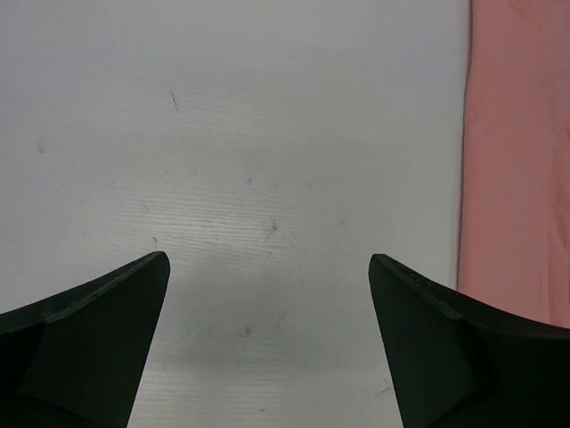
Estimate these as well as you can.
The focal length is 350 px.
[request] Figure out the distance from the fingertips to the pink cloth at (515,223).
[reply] 283 mm
